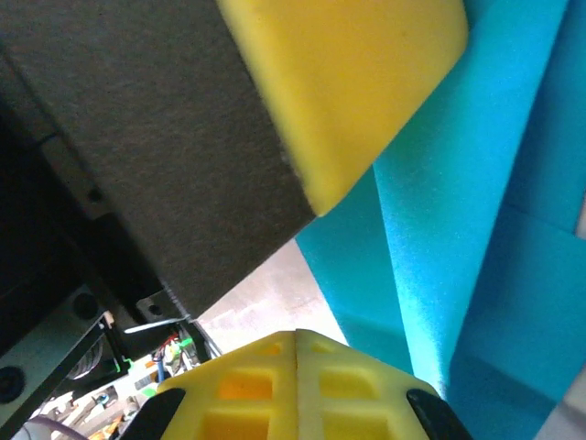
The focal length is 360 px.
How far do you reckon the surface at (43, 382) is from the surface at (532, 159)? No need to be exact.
About 98 mm

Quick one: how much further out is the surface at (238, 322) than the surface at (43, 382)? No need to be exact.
About 175 mm

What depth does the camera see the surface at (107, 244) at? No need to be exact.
About 71 mm

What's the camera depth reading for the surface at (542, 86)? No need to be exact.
About 56 mm

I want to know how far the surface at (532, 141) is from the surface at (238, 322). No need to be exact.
About 214 mm

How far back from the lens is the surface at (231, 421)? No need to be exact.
About 60 mm

